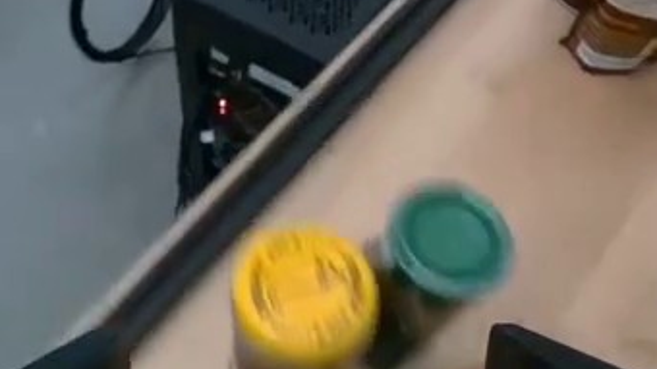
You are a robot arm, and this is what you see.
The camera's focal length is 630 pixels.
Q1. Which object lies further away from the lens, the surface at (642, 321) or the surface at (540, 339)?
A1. The surface at (642, 321).

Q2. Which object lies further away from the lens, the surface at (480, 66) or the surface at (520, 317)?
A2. The surface at (480, 66).

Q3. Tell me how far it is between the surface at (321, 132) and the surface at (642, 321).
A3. 19.6 centimetres.

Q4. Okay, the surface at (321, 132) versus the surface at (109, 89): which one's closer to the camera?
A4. The surface at (321, 132).

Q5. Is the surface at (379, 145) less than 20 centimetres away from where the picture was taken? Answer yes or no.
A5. No.

